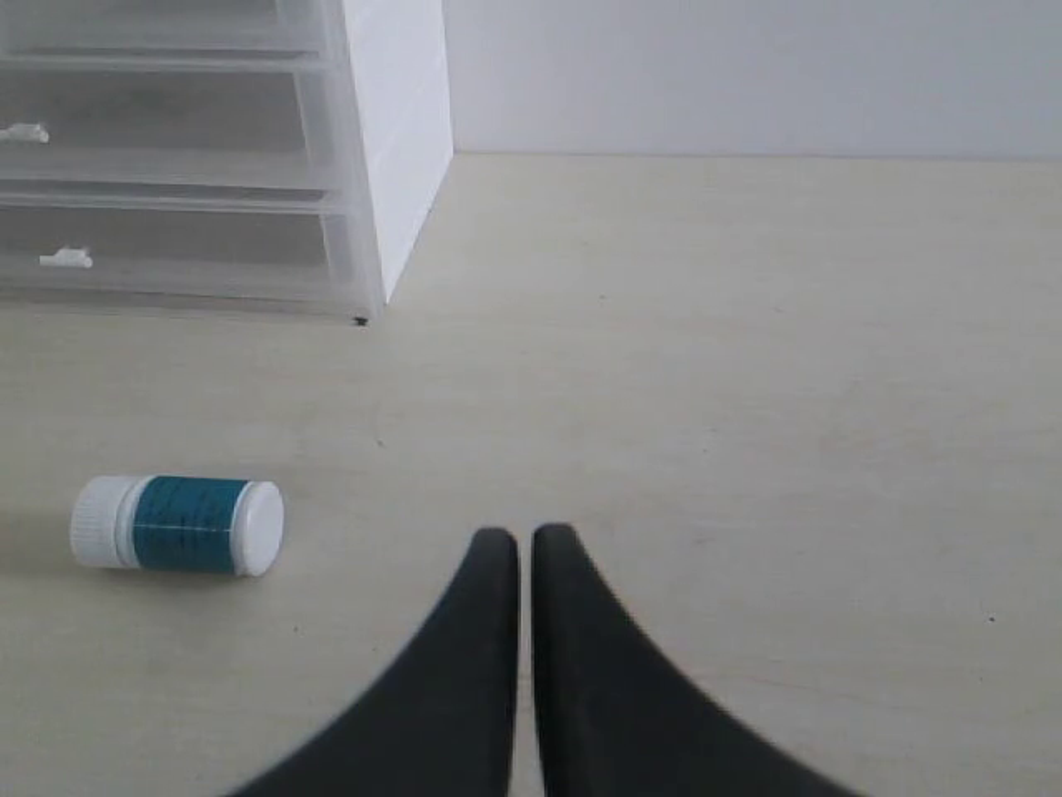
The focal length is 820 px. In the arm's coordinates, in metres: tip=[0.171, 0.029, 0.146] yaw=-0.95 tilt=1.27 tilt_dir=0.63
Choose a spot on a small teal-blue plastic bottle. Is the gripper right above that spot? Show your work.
Small teal-blue plastic bottle: at (176, 527)
Going straight down, the gripper lands: below the image
Offset right in the image ≈ -0.132 m
Offset up in the image ≈ 0.132 m
Image right, in the arm's axes = (cos(yaw), sin(yaw)) = (cos(-0.95), sin(-0.95)) = (0.582, -0.813)
Image up, in the arm's axes = (-sin(yaw), cos(yaw)) = (0.813, 0.582)
Move = offset right * image right + offset up * image up = -0.132 * (0.582, -0.813) + 0.132 * (0.813, 0.582) = (0.030, 0.184) m
Target = tip + move = (0.171, 0.029) + (0.030, 0.184) = (0.201, 0.213) m
Distance to move = sqrt(0.030^2 + 0.184^2) = 0.186 m
Lined up (within 0.02 m)? 0.186 >= 0.02, so no
